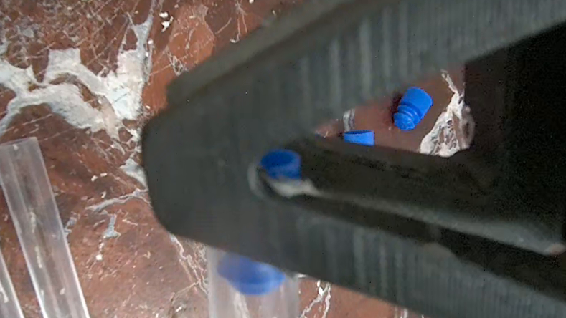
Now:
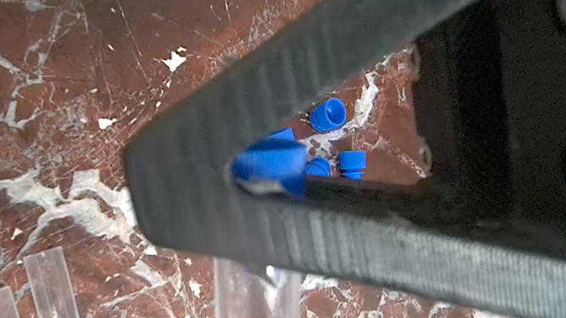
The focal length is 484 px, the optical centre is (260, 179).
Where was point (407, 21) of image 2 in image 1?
moved
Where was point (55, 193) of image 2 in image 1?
[27, 75]
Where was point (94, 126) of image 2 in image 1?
out of view
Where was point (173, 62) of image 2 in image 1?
out of view
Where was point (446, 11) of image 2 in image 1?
moved
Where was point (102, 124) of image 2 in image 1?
out of view
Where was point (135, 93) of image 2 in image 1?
out of view
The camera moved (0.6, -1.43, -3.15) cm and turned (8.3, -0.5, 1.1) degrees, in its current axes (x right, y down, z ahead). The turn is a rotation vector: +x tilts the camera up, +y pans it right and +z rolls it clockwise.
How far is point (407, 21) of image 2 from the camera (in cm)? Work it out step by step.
Same point in image 1: it moved, so can't triangulate
Depth by eye ≈ 6.0 cm
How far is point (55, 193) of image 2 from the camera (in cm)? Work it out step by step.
Same point in image 1: (27, 75)
Lens distortion: small, but non-square pixels can throw off triangulation
Depth by eye ≈ 21.5 cm
